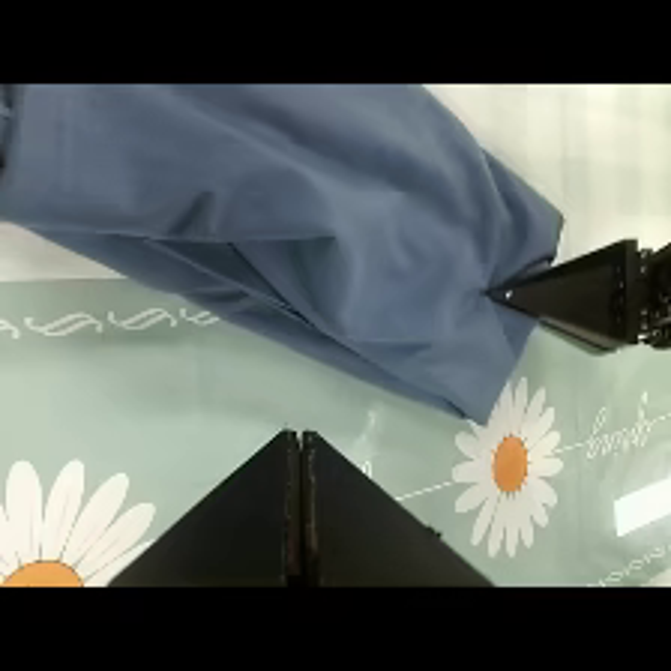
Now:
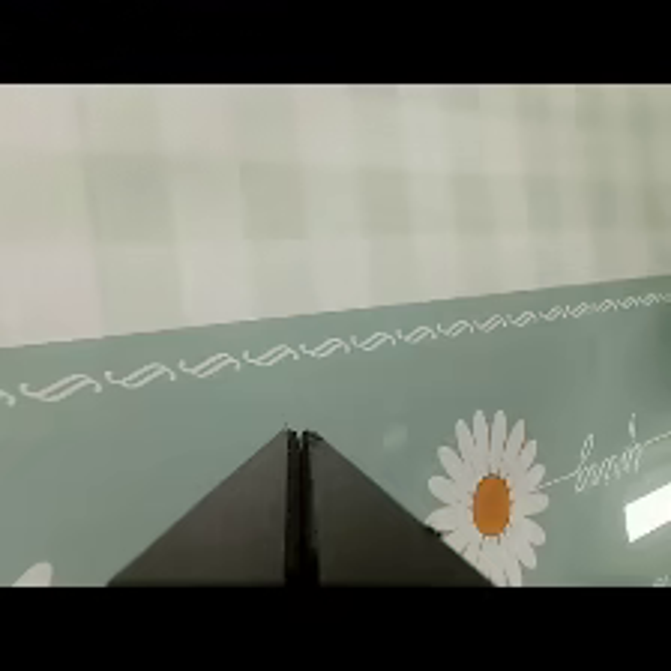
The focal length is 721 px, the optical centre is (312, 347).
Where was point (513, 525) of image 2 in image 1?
[528, 484]
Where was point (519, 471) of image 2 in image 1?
[537, 435]
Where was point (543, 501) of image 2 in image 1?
[557, 465]
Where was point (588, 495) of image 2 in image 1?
[598, 464]
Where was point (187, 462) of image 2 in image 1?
[247, 399]
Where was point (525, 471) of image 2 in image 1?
[543, 436]
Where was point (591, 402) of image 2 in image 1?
[606, 378]
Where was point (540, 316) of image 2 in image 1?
hidden
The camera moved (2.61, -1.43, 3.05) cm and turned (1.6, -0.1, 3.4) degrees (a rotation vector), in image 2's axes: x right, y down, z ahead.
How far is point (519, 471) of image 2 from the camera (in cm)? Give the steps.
In image 1: (537, 435)
Lens distortion: small
Corrected for the turn = (537, 435) rotated by (-1.6, 0.1, -3.4) degrees = (545, 442)
Shift in y = 442 − 471 = -29 px
Pixels from centre = 442 − 347 = 95 px
Depth = (focal length × move down − pixels from centre × move ahead) ÷ shift = (721 × (-1.43) − 95 × 3.05) ÷ (-29) = (-1031.03 − 289.75) ÷ (-29) = -1320.78 ÷ (-29) = 45.5 cm
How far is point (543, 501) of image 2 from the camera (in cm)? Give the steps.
In image 1: (557, 465)
Lens distortion: small
Corrected for the turn = (557, 465) rotated by (-1.6, 0.1, -3.4) degrees = (567, 471)
Shift in y = 471 − 501 = -30 px
Pixels from centre = 471 − 347 = 124 px
Depth = (focal length × move down − pixels from centre × move ahead) ÷ shift = (721 × (-1.43) − 124 × 3.05) ÷ (-30) = (-1031.03 − 378.2) ÷ (-30) = -1409.23 ÷ (-30) = 47.0 cm
